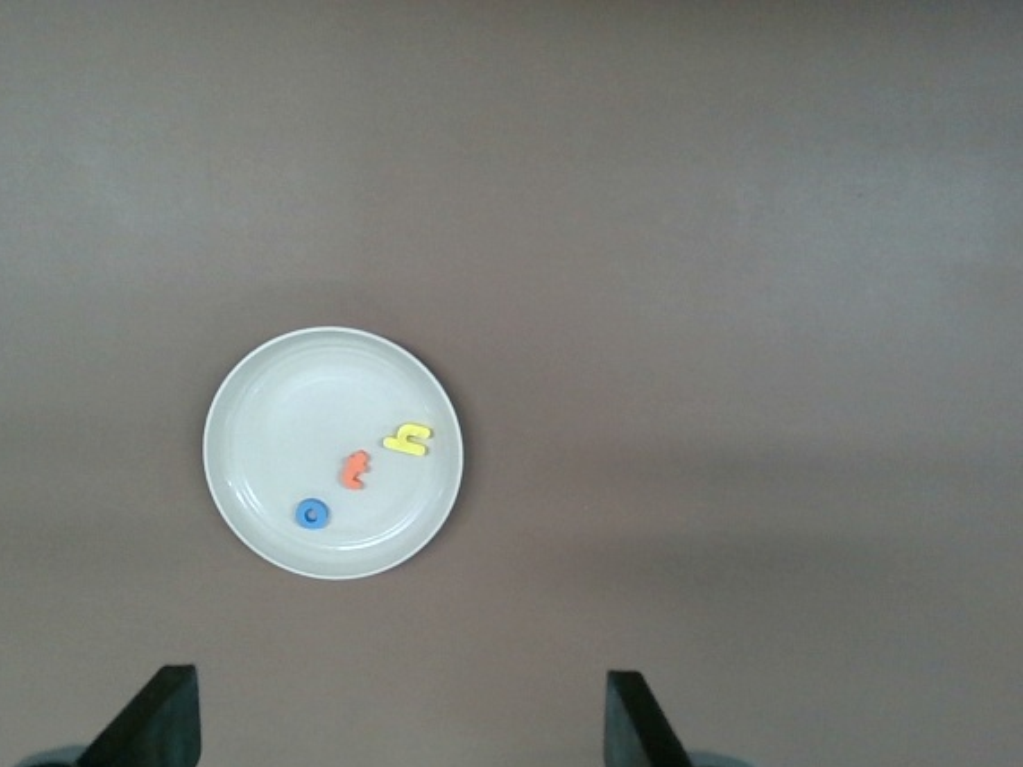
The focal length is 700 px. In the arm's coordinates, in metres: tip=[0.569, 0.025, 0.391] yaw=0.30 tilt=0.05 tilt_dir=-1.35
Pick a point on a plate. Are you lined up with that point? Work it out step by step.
Plate: at (332, 434)
Where the gripper would land: (437, 429)
Offset right in the image ≈ -0.084 m
Offset up in the image ≈ -0.003 m
Image right, in the arm's axes = (cos(yaw), sin(yaw)) = (cos(0.30), sin(0.30)) = (0.955, 0.296)
Image up, in the arm's axes = (-sin(yaw), cos(yaw)) = (-0.296, 0.955)
Move = offset right × image right + offset up × image up = -0.084 × (0.955, 0.296) + (-0.003) × (-0.296, 0.955) = (-0.079, -0.028) m
New position = tip + move = (0.569, 0.025) + (-0.079, -0.028) = (0.490, -0.003) m
Length of the move = √((-0.079)² + (-0.028)²) = 0.084 m
Lined up (within 0.02 m)? 0.084 ≥ 0.02, so no
